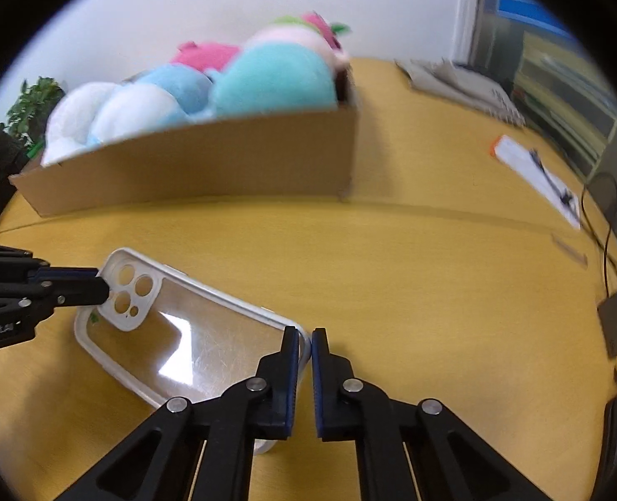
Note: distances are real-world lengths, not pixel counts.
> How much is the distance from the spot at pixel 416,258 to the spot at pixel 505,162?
approx. 25.8cm
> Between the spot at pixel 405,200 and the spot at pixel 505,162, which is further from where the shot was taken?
the spot at pixel 505,162
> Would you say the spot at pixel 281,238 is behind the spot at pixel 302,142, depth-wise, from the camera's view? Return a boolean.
true
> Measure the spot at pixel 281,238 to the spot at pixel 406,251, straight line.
approx. 9.3cm
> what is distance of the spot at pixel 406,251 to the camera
approx. 18.1cm
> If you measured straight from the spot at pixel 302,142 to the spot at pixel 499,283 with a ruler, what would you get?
approx. 18.5cm
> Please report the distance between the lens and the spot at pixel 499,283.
approx. 16.3cm
